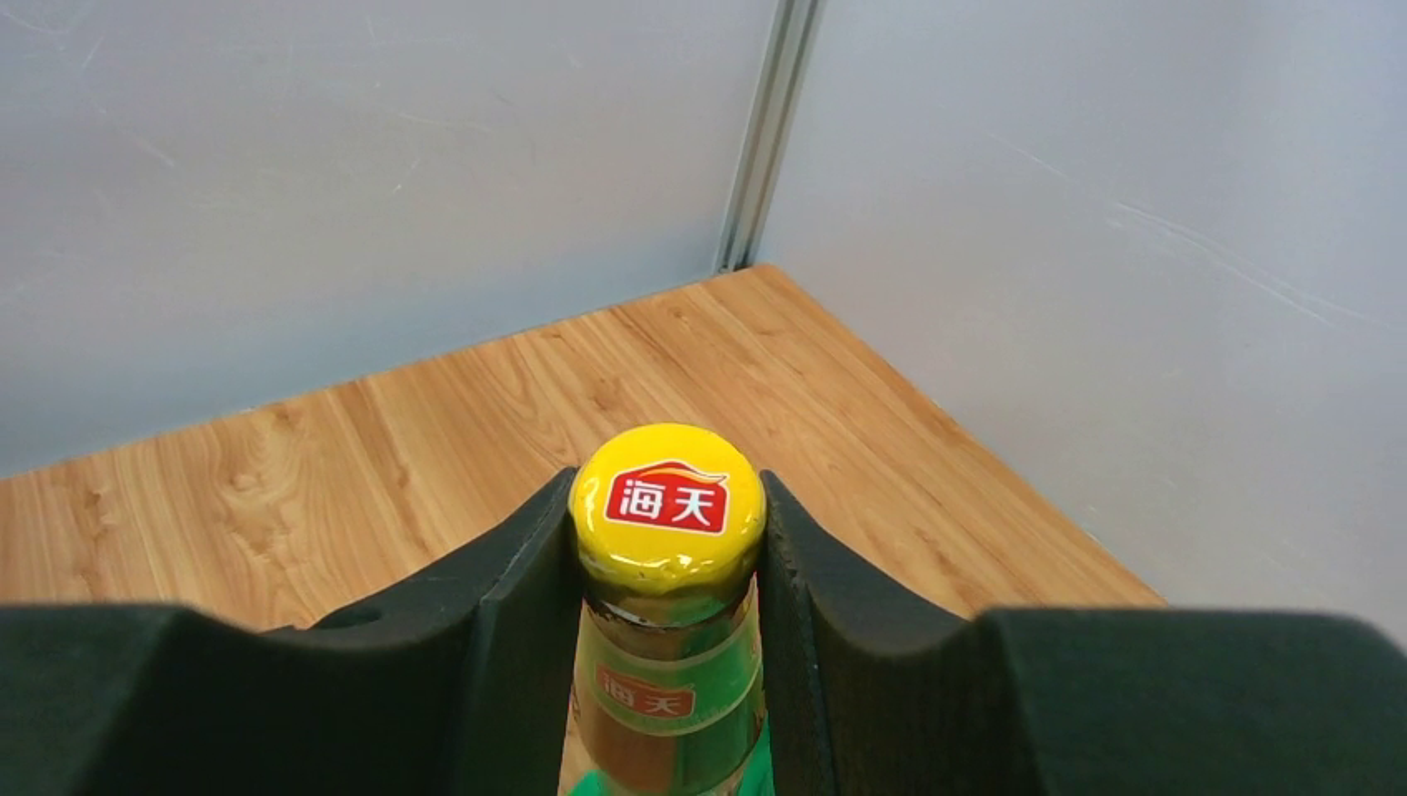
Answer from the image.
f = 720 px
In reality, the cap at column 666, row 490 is 0.03 m wide.
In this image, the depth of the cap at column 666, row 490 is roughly 0.12 m.
